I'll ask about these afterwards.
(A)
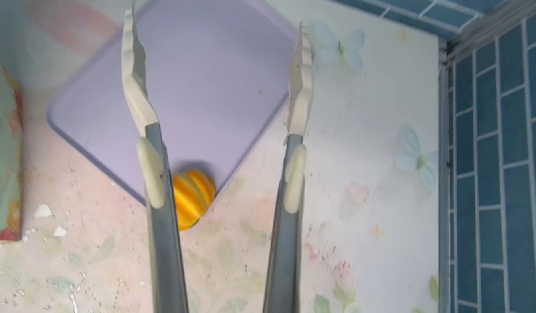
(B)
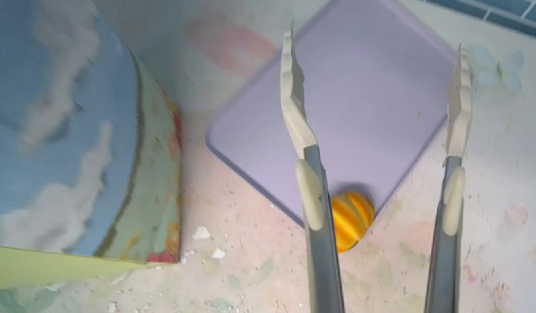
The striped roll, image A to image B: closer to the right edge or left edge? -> Right edge
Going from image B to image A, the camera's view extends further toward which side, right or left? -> Right
